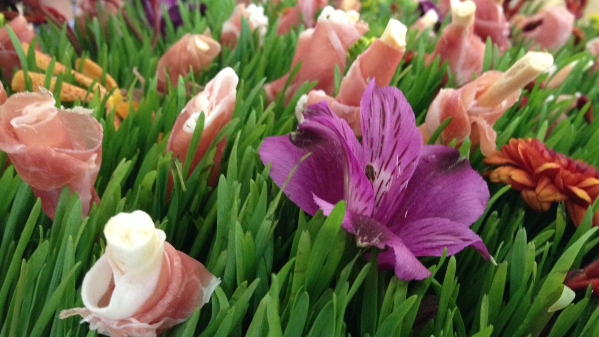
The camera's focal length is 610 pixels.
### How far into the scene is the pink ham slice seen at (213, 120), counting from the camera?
20.5cm

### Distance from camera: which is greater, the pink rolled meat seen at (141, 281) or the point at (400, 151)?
The point at (400, 151)

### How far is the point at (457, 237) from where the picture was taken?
17.3cm

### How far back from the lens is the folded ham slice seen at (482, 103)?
22.5cm

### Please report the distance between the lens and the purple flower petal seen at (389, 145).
18.4cm

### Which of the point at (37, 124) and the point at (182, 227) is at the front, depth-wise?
The point at (37, 124)

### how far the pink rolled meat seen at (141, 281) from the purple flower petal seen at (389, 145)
8.2cm

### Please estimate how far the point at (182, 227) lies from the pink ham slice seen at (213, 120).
3.7cm

